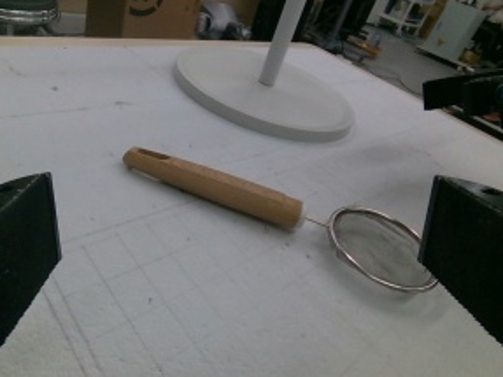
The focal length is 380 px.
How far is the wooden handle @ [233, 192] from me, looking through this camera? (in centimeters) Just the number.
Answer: 24.4
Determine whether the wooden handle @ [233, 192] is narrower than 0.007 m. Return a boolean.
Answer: False
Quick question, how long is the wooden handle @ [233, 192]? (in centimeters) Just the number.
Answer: 12.1
